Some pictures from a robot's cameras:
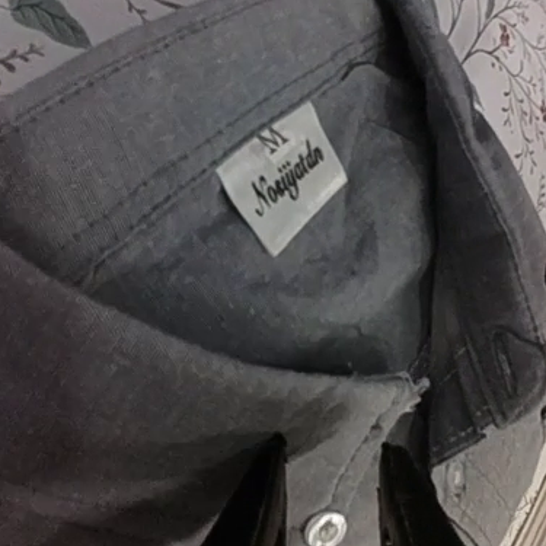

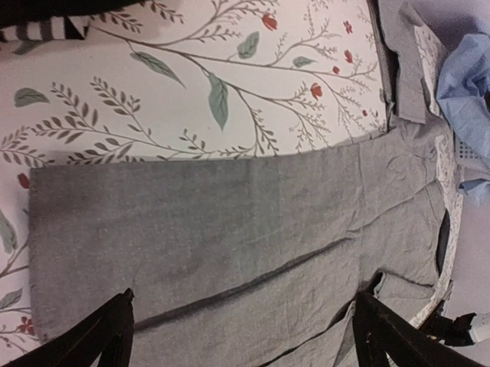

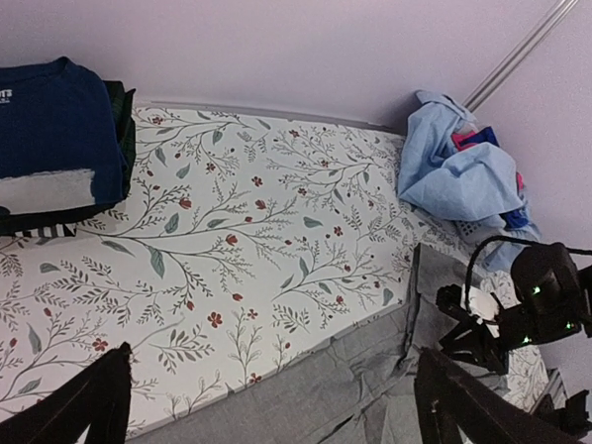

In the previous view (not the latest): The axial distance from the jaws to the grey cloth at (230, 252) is 8.2 cm.
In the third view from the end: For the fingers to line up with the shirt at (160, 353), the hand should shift 2.6 cm to the left.
